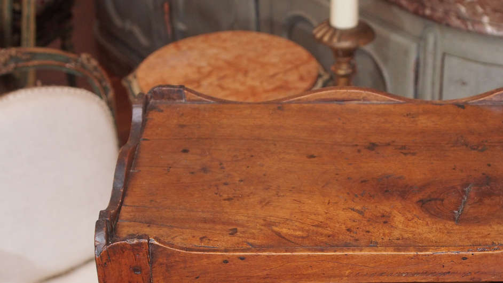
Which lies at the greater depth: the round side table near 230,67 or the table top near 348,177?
round side table
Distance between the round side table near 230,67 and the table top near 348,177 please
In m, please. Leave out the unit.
0.94
